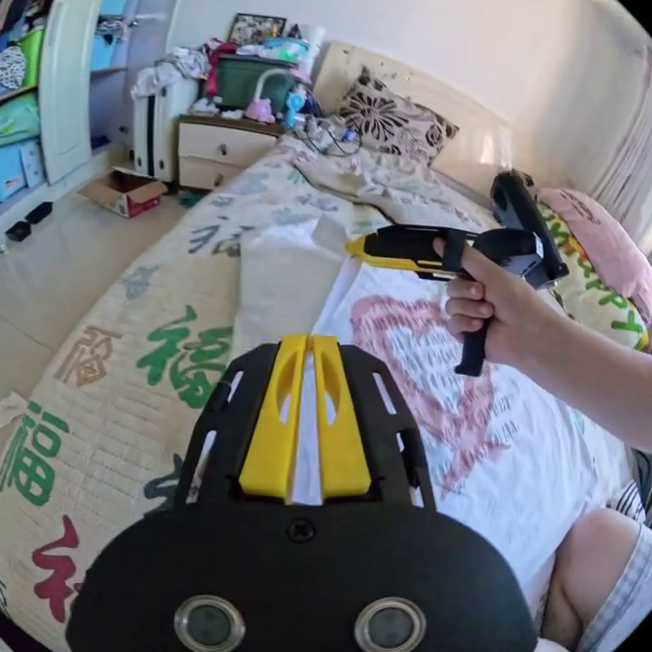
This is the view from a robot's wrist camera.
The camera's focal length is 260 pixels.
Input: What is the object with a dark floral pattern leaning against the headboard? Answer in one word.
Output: Pillow
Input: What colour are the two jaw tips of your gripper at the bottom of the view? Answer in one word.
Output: Yellow
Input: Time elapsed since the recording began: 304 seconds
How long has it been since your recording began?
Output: It has been 304 seconds since the recording began.
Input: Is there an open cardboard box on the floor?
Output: Yes, there is.
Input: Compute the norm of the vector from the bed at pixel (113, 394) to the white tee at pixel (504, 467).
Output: 17.1 inches
